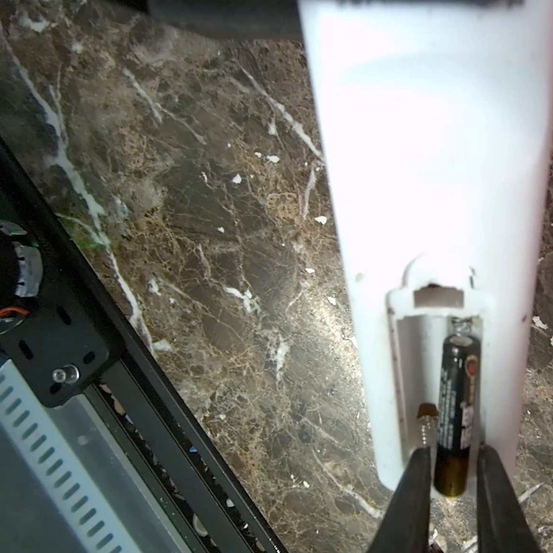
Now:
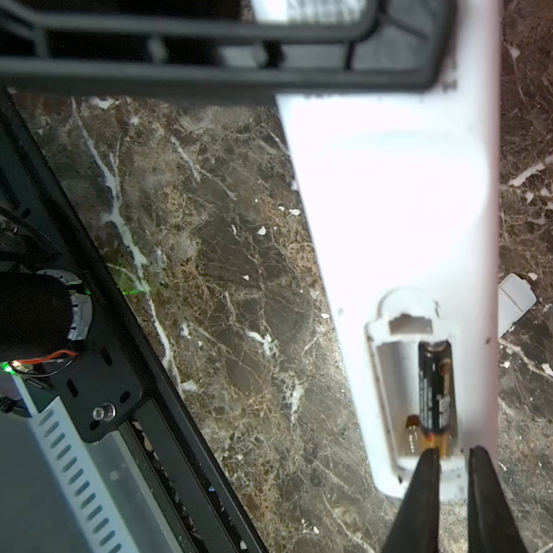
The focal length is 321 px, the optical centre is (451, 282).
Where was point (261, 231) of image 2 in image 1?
[236, 179]
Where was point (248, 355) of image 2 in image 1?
[226, 312]
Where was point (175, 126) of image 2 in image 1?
[128, 57]
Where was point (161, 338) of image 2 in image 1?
[127, 295]
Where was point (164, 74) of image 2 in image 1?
moved
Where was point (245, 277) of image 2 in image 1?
[220, 229]
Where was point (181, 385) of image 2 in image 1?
[153, 345]
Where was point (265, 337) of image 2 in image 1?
[245, 293]
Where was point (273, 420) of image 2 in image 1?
[257, 378]
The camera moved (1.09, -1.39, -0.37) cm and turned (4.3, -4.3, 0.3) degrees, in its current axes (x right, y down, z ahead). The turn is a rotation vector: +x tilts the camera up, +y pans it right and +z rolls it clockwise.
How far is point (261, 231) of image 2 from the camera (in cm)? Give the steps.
In image 1: (236, 179)
Lens distortion: small, but non-square pixels can throw off triangulation
Estimated depth ≈ 25.4 cm
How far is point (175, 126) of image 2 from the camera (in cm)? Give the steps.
In image 1: (128, 57)
Lens distortion: small, but non-square pixels can throw off triangulation
Estimated depth ≈ 27.1 cm
